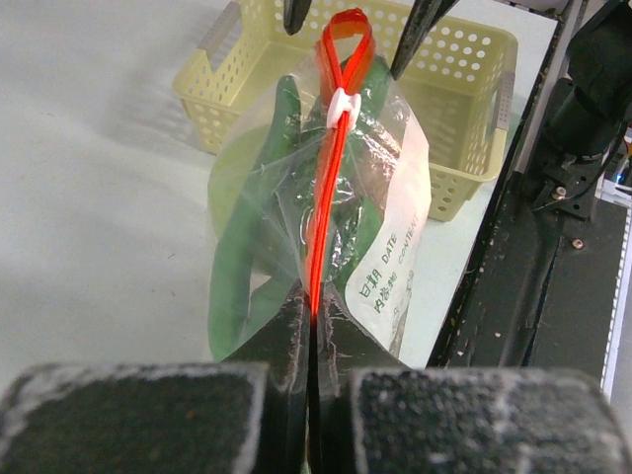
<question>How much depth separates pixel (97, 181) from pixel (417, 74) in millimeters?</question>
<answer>80</answer>
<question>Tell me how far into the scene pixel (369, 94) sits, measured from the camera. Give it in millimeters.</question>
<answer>178</answer>
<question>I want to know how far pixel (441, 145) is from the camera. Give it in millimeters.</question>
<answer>467</answer>
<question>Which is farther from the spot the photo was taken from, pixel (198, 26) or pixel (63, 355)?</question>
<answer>pixel (198, 26)</answer>
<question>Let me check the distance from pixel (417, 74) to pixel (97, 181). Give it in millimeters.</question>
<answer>378</answer>
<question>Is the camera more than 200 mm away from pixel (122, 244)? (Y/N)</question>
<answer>Y</answer>
